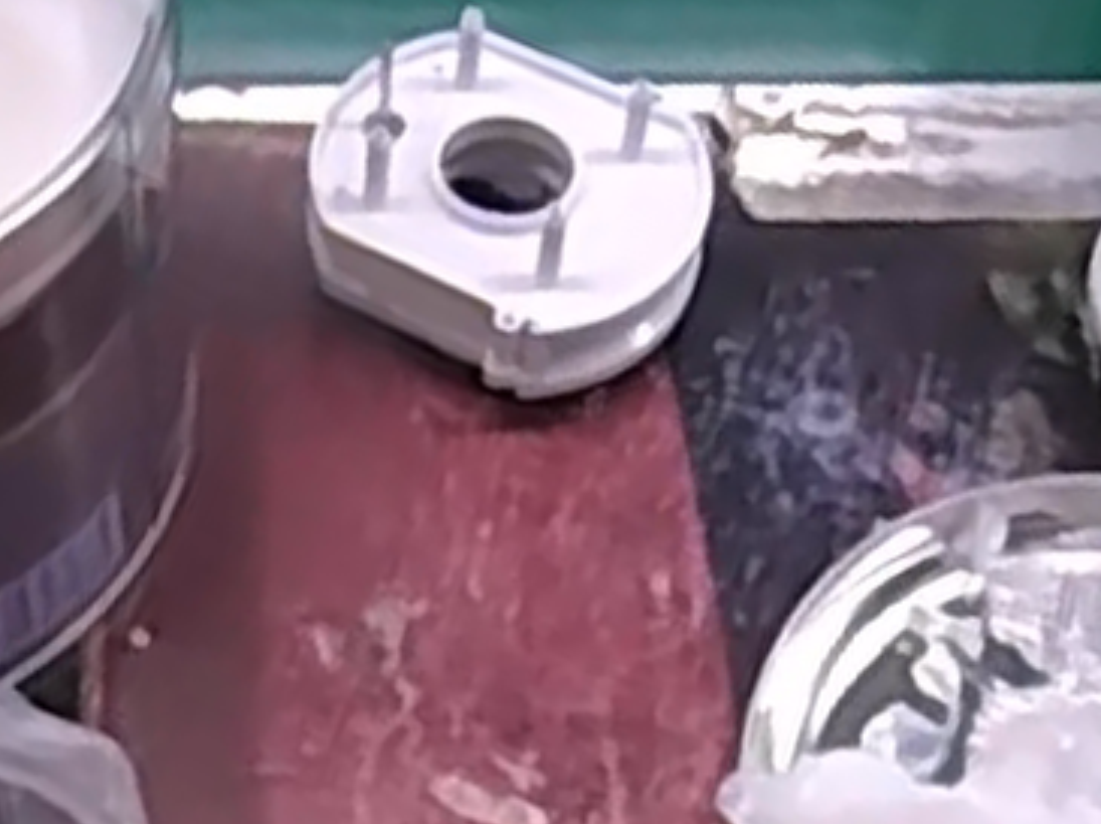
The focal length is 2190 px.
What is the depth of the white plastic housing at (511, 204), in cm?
39.5
